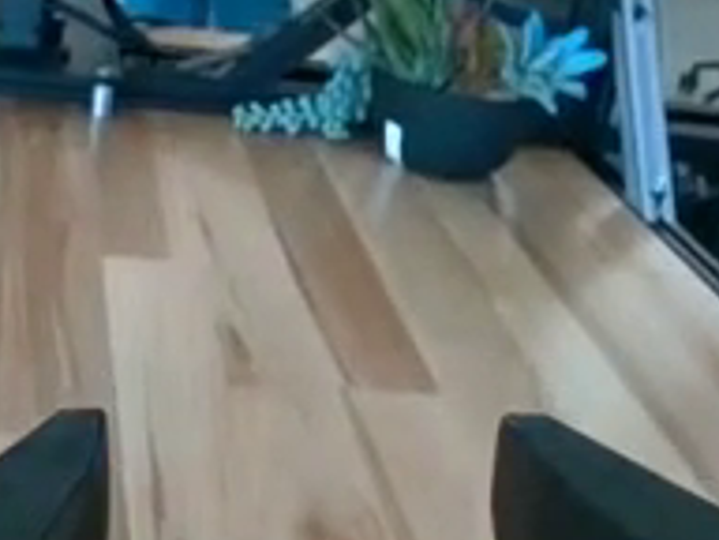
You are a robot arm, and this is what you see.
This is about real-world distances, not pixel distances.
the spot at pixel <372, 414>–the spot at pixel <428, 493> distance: 4.9 cm
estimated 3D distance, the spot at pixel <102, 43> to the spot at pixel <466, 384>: 36.1 cm
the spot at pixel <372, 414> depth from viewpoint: 47.7 cm
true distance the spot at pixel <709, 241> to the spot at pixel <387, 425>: 45.4 cm
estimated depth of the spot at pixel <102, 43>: 74.4 cm
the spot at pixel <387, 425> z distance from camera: 47.3 cm
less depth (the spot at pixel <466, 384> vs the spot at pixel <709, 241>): The spot at pixel <466, 384>
